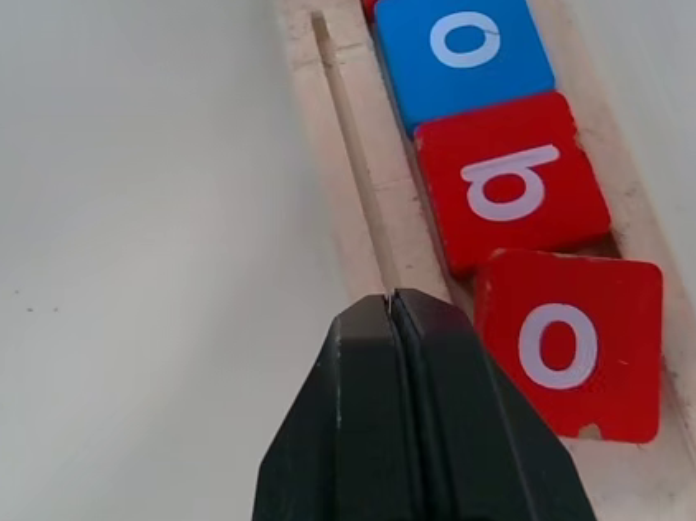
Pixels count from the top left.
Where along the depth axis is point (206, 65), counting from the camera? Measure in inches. 6.4 in
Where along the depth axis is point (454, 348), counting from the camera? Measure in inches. 2.9 in
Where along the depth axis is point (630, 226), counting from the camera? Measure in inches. 5.0 in
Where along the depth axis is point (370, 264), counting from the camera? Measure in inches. 5.3 in
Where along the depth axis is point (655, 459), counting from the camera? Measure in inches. 4.7 in
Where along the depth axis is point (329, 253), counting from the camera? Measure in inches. 5.6 in
